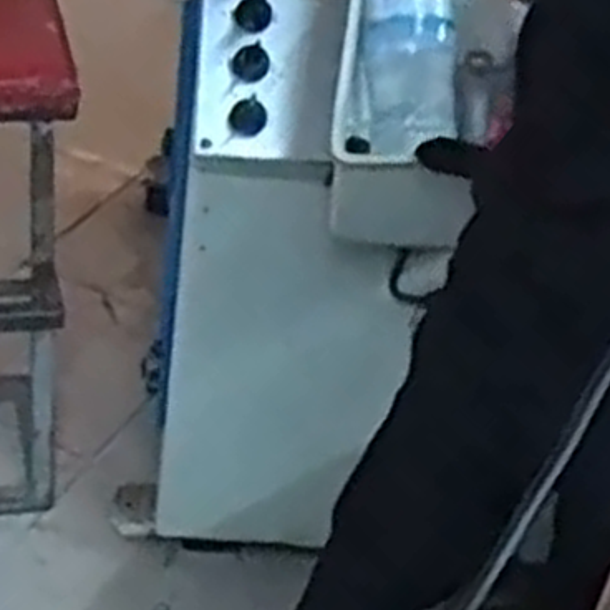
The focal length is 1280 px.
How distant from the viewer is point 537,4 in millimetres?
942

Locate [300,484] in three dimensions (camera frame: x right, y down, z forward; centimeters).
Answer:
(-0.7, 23.7, 172.1)

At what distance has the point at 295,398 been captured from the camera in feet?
5.428

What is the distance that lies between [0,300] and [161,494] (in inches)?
13.64

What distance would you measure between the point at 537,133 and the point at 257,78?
0.450 metres

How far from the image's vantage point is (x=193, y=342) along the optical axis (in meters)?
1.628

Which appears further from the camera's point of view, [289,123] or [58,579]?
[58,579]

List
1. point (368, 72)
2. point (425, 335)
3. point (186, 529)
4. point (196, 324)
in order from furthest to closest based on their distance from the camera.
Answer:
point (186, 529)
point (196, 324)
point (368, 72)
point (425, 335)

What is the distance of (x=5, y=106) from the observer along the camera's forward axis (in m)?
1.517

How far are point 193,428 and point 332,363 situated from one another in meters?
0.227

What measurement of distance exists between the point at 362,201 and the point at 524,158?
0.434 m

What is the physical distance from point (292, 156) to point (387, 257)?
169mm

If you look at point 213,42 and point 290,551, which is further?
point 290,551

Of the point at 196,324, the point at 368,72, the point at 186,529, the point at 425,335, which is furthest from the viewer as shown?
the point at 186,529

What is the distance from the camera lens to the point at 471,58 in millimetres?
1326

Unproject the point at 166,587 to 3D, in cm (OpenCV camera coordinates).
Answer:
(-19.4, 39.4, 180.9)

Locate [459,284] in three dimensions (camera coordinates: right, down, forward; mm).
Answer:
(131, -18, 1107)

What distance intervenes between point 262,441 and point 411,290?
34.5 cm

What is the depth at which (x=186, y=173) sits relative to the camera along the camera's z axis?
4.774 feet

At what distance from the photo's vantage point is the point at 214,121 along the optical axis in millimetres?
1407

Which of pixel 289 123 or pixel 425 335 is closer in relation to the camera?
pixel 425 335

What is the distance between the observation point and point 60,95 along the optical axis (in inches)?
59.72

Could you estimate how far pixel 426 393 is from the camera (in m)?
1.199
